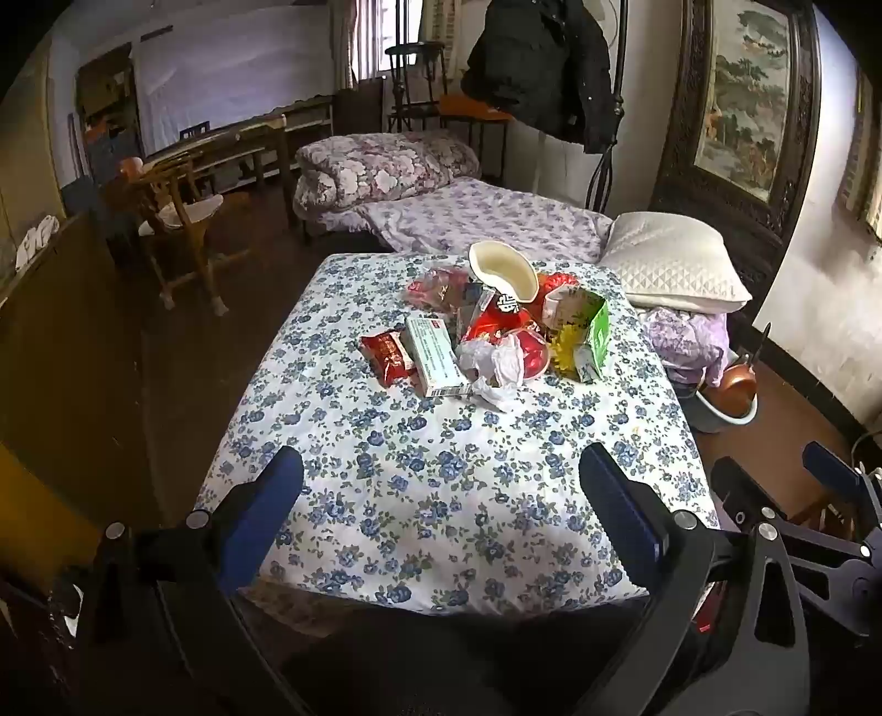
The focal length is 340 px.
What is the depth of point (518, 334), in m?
0.34
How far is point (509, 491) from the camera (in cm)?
25.7
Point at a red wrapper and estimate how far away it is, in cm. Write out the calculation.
Location: (389, 356)
Opposite edges: (377, 334), (398, 381)
Size in pixels = sqrt((398 - 377)^2 + (381 - 334)^2) = 51 px
Physical size: about 5.4 cm
Distance = focal length * physical size / size in pixels = 340 * 5.4 / 51 = 36.0 cm
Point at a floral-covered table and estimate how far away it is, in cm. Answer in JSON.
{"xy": [441, 529], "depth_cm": 23.3}
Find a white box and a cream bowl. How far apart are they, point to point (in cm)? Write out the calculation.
White box: pixel (439, 356), depth: about 33.2 cm
Cream bowl: pixel (505, 270), depth: about 36.7 cm
Difference across the image: about 12.0 cm
Depth difference = 36.7 - 33.2 = 3.5 cm
Distance = sqrt(difference across the image^2 + depth difference^2) = sqrt(12.0^2 + 3.5^2) = 12.5 cm
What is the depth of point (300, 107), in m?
2.39
